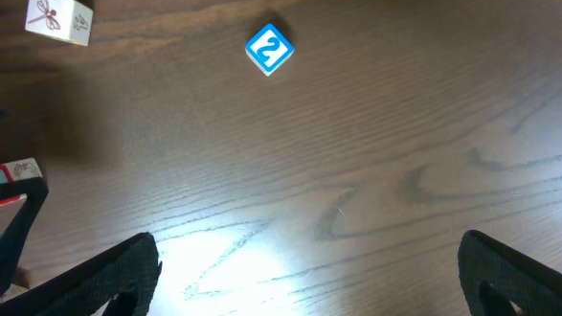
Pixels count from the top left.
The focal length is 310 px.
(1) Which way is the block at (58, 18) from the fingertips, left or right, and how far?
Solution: 0.185 metres left.
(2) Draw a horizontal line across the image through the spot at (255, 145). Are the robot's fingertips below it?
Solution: Yes.
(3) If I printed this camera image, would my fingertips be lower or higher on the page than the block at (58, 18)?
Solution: Lower.
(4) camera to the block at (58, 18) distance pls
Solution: About 0.231 metres.
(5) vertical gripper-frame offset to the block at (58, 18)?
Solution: 0.060 metres up.
